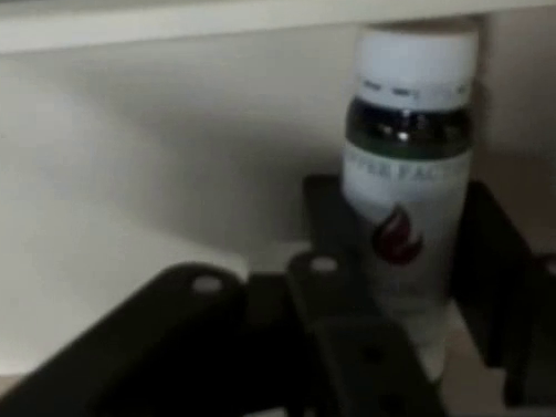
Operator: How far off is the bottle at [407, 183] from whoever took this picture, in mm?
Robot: 146
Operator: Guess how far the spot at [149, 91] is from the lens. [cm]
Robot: 16.2
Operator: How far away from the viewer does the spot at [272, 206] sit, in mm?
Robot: 176
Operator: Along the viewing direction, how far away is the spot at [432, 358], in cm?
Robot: 16.4
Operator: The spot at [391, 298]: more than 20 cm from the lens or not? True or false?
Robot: false
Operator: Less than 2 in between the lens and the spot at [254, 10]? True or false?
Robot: false
